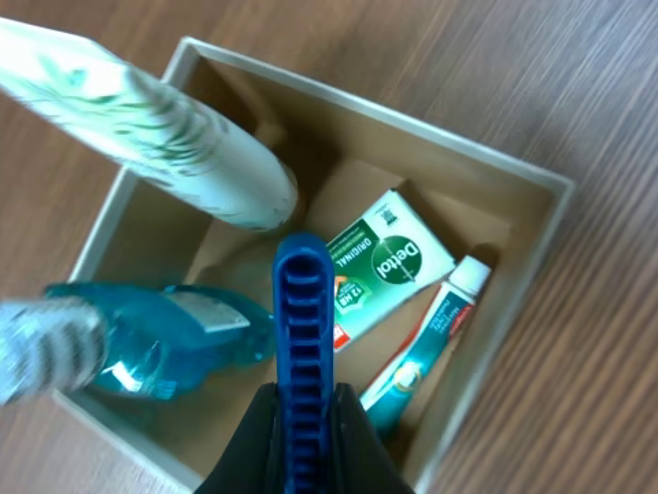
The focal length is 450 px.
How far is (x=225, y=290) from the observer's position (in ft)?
0.937

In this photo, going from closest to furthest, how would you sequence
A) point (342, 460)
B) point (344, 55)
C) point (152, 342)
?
point (342, 460), point (152, 342), point (344, 55)

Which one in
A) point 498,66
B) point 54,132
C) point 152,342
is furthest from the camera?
point 54,132

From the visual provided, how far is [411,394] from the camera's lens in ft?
0.844

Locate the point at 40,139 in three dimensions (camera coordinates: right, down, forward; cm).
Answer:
(-23.7, -8.8, 35.3)

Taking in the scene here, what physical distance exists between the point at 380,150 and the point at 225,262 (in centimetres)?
13.2

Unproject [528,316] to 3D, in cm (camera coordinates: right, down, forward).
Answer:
(11.5, 4.0, 26.1)

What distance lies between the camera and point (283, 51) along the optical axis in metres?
0.312

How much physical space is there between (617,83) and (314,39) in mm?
189

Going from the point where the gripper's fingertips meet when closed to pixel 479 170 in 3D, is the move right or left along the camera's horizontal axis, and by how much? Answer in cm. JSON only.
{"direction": "right", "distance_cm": 7.0}

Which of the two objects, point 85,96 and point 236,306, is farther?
point 236,306

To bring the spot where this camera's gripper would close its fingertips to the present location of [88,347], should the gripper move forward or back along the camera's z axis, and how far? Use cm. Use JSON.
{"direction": "forward", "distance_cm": 5.3}

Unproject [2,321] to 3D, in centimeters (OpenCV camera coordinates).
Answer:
(-9.9, 2.3, 12.9)

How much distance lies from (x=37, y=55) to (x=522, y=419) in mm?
277

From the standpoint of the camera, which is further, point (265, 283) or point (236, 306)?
point (265, 283)

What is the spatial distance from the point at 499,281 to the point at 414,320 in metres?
0.069

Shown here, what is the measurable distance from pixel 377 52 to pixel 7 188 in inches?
12.42

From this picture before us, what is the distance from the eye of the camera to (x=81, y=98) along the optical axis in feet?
0.359

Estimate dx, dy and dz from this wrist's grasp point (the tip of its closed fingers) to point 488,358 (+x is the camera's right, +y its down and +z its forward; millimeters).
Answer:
(64, 8, 73)

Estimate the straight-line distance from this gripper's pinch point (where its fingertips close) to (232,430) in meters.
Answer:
0.182

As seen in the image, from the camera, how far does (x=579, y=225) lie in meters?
0.260

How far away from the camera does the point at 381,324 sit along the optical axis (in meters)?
0.276

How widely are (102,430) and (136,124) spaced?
0.153 m

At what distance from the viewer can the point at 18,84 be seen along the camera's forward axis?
0.112m

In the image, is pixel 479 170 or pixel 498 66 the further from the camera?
pixel 498 66

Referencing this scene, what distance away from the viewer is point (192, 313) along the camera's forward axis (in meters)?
0.203

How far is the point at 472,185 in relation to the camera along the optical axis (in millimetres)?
226
